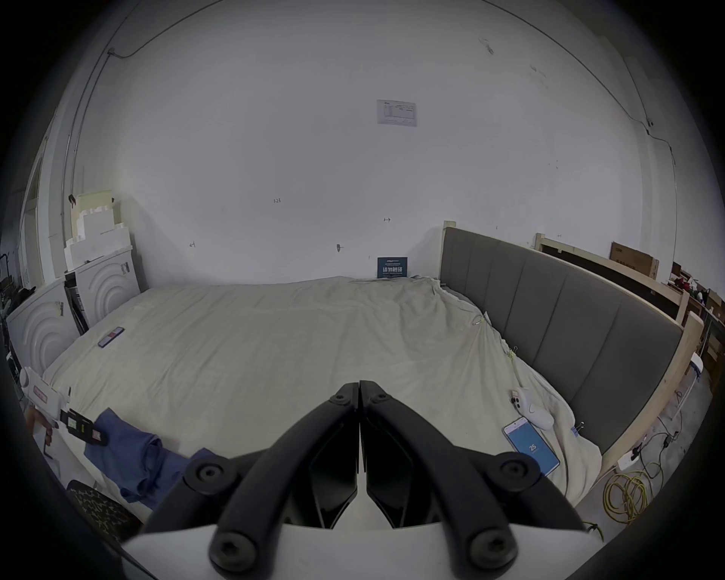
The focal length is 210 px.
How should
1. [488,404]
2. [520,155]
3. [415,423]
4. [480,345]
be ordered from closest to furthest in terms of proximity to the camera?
[415,423], [488,404], [480,345], [520,155]

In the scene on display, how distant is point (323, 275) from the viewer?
1.245 meters

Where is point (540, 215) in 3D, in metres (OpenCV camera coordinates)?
(1.316, -0.555, 1.172)

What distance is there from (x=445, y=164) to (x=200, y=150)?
1498 mm

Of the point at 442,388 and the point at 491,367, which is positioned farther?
the point at 491,367

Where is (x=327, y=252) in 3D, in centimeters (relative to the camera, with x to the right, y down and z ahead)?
(-20.5, -21.5, 119.9)

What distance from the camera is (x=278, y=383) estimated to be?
47.1cm

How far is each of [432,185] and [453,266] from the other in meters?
0.498

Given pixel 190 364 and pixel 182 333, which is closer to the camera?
pixel 190 364

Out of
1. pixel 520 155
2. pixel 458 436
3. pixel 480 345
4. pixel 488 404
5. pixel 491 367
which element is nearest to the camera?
pixel 458 436

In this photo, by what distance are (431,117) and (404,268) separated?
3.085 feet

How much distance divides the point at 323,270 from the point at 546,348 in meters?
1.118

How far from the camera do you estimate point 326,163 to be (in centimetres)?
101.6

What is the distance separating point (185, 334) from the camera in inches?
23.98

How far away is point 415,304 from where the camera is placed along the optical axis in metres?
0.848

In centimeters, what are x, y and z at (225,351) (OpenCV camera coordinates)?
(-42.3, 18.9, 55.9)

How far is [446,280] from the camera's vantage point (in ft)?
3.470

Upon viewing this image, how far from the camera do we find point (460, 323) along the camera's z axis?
0.690 metres

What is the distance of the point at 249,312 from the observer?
81.1 centimetres

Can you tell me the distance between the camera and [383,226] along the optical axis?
3.832 ft

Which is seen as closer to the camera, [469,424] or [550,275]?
[469,424]

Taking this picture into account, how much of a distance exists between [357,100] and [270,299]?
3.819ft

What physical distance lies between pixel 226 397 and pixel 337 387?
0.910 feet
